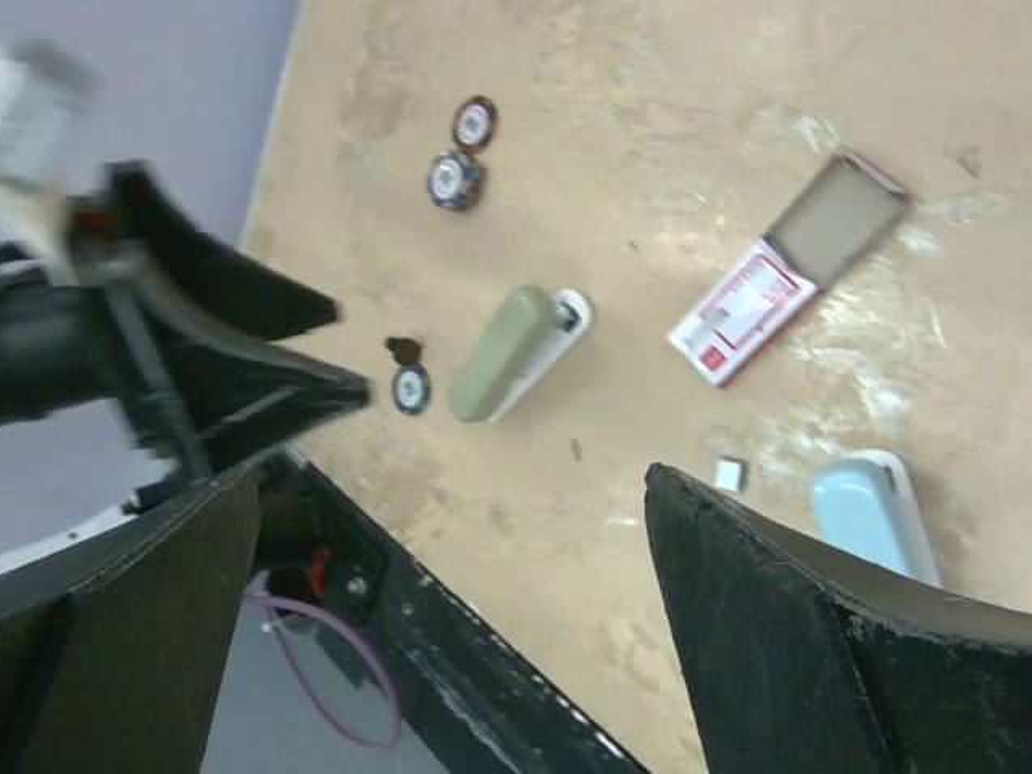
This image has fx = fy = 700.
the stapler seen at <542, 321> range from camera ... 15.3 inches.
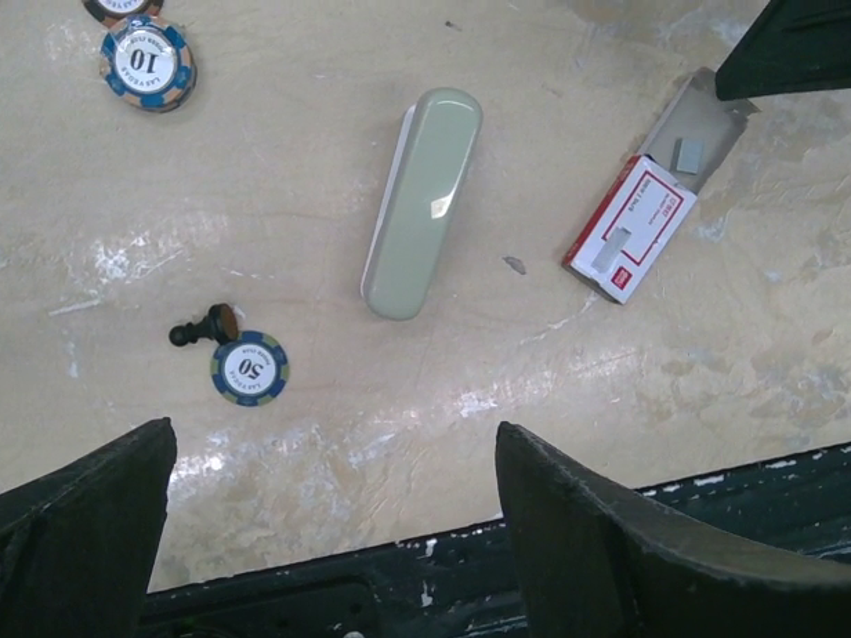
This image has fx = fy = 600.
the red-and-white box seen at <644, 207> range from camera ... 12.0 inches.
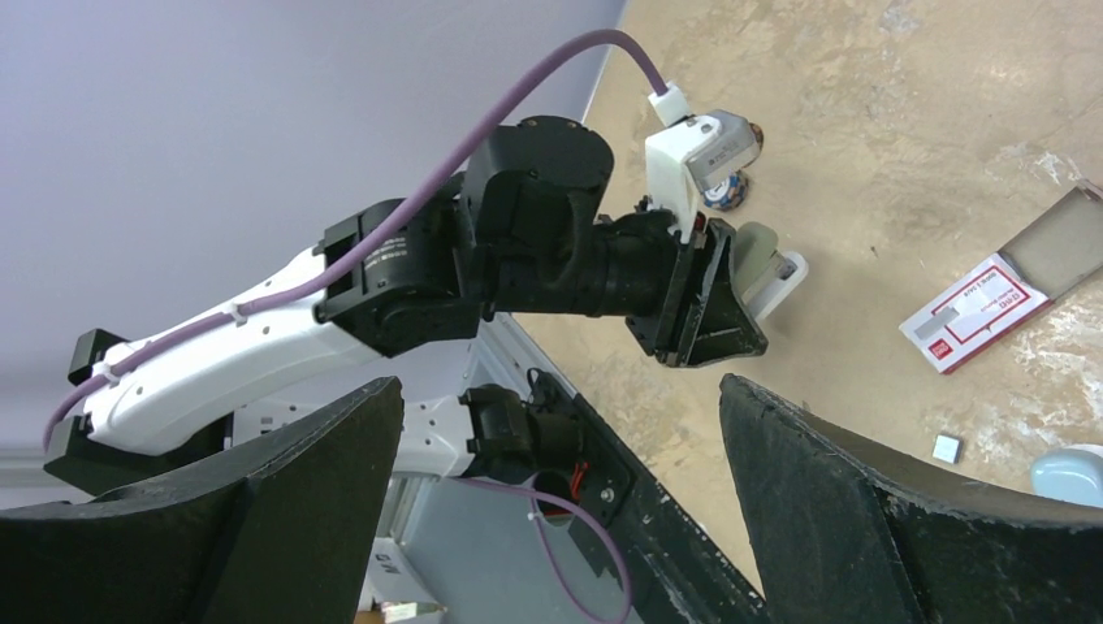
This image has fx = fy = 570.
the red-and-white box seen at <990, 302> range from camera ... 12.7 inches.
